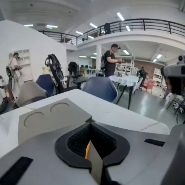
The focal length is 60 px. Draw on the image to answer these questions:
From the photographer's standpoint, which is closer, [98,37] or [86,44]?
[98,37]

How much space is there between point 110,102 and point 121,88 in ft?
3.240

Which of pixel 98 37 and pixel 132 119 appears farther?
pixel 98 37

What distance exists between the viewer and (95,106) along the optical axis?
13.27 inches

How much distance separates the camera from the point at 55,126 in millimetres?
151

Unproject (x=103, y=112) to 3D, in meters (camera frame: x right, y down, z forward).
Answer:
(0.058, 0.098, 0.298)

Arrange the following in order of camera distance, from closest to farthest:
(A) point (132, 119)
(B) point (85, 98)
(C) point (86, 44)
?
(A) point (132, 119) → (B) point (85, 98) → (C) point (86, 44)

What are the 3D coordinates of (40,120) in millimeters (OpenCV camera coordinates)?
(-177, 97, 161)

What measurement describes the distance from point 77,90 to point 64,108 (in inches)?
12.99

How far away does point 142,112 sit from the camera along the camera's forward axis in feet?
4.948

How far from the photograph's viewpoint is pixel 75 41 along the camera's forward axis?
13.930ft

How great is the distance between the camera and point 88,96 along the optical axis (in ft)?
1.466

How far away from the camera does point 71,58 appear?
491.4 centimetres

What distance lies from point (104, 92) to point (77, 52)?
595.2cm

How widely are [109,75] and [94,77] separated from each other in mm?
1058

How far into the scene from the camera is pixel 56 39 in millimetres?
3178

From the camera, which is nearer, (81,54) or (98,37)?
(98,37)

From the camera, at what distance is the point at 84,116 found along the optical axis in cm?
19.8

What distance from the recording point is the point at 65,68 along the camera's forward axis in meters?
3.119

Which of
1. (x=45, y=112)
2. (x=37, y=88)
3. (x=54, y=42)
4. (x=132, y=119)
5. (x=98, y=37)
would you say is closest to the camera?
(x=45, y=112)

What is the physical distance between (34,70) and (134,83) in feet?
11.422

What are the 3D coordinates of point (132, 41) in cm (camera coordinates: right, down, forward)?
(204.3, -251.8, 223.3)

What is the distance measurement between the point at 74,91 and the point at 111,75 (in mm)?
1314
